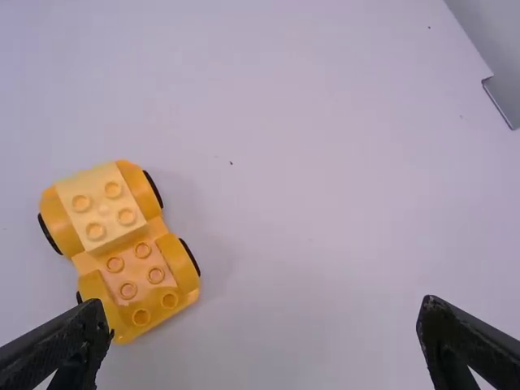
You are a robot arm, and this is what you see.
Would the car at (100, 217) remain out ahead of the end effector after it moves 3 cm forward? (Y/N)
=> Y
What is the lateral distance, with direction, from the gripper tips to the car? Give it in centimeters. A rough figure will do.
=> 8 to the left
